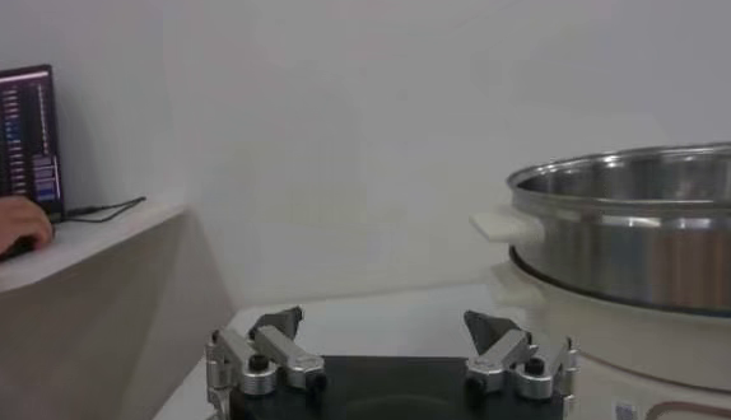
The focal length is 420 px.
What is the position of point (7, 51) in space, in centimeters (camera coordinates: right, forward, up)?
(-60.7, 71.1, 26.8)

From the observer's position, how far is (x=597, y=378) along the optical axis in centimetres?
30.6

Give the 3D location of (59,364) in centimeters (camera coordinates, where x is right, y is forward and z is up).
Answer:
(-60.9, 82.6, -30.7)

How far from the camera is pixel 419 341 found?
563 mm

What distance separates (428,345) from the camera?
21.77 inches

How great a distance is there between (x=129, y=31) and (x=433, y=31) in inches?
19.52

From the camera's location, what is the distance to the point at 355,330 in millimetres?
619

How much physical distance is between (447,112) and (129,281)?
2.136 feet

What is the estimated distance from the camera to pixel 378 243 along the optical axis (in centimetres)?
72.5

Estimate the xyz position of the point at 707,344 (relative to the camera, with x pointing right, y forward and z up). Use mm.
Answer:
(206, 247, -81)

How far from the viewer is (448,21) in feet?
2.111

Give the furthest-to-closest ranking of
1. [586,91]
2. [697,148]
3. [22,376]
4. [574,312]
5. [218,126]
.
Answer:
[22,376] → [218,126] → [586,91] → [697,148] → [574,312]

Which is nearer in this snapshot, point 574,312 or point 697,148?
point 574,312

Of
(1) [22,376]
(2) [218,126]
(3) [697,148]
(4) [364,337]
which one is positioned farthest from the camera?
(1) [22,376]

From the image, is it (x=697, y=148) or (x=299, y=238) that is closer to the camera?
(x=697, y=148)

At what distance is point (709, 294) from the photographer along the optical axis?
0.241 m

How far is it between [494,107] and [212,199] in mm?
500

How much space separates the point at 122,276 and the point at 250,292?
244 mm

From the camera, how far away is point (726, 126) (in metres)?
0.628

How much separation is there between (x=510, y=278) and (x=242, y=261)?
1.703ft

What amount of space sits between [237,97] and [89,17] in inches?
10.82

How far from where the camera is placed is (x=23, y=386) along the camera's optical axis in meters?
0.842

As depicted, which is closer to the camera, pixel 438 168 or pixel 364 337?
pixel 364 337
